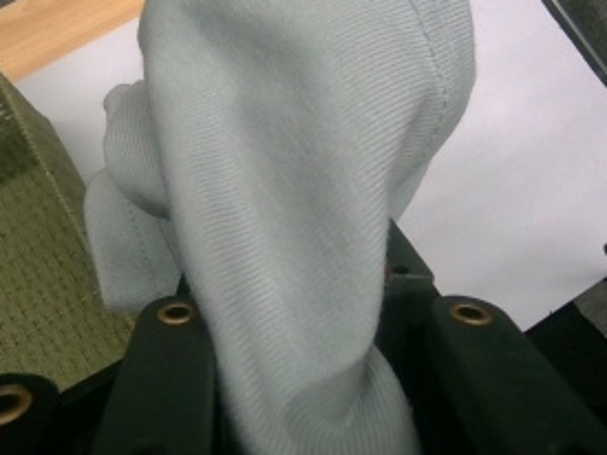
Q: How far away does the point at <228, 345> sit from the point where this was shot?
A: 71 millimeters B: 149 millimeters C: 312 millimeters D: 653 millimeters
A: A
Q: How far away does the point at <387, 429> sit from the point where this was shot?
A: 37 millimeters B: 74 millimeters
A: B
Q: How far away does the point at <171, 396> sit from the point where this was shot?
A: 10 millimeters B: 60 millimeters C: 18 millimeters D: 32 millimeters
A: B
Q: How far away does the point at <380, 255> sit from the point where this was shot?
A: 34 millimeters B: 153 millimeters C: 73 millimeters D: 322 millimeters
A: C
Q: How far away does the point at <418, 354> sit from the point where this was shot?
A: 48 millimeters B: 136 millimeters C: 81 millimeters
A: C
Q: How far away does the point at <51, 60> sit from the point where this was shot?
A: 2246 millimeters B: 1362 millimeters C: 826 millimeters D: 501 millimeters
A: D
